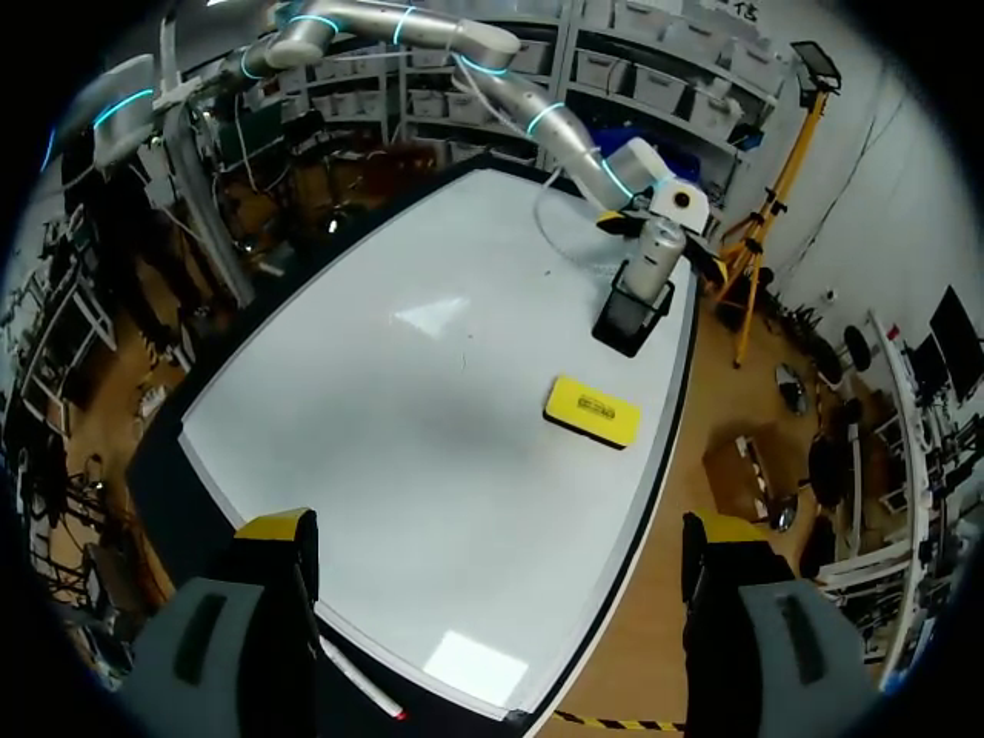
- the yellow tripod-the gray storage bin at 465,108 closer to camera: yellow tripod
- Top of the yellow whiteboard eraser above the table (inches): 1.0
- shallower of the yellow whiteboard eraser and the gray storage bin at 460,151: yellow whiteboard eraser
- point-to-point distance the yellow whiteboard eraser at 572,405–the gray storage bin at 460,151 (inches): 89.7
